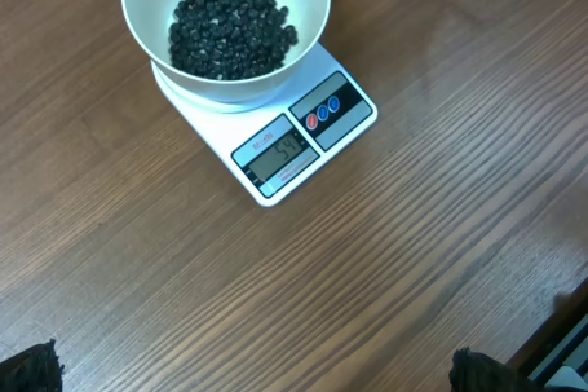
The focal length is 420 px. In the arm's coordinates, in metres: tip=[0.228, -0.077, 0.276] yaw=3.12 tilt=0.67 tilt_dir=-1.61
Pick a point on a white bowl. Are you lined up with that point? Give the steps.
White bowl: pixel (308, 12)
Going straight down, the gripper lands at: (259, 327)
Error right in the picture ~ 0.041 m
Error up in the picture ~ 0.277 m
Picture right, in the arm's axes = (cos(yaw), sin(yaw)) = (cos(3.12), sin(3.12)) = (-1.000, 0.022)
Picture up, in the arm's axes = (-sin(yaw), cos(yaw)) = (-0.022, -1.000)
Move = error right * picture right + error up * picture up = 0.041 * (-1.000, 0.022) + 0.277 * (-0.022, -1.000) = (-0.047, -0.276) m
New position = tip + move = (0.228, -0.077) + (-0.047, -0.276) = (0.181, -0.353) m
Length of the move = sqrt((-0.047)**2 + (-0.276)**2) = 0.280 m
Lined up (within 0.02 m)? 0.280 >= 0.02, so no
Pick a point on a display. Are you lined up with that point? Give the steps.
Display: pixel (284, 149)
Going straight down, the gripper lands at: (259, 327)
Error right in the picture ~ 0.022 m
Error up in the picture ~ 0.164 m
Picture right, in the arm's axes = (cos(yaw), sin(yaw)) = (cos(3.12), sin(3.12)) = (-1.000, 0.022)
Picture up, in the arm's axes = (-sin(yaw), cos(yaw)) = (-0.022, -1.000)
Move = error right * picture right + error up * picture up = 0.022 * (-1.000, 0.022) + 0.164 * (-0.022, -1.000) = (-0.026, -0.164) m
New position = tip + move = (0.228, -0.077) + (-0.026, -0.164) = (0.202, -0.241) m
Length of the move = sqrt((-0.026)**2 + (-0.164)**2) = 0.166 m
Lined up (within 0.02 m)? 0.166 >= 0.02, so no
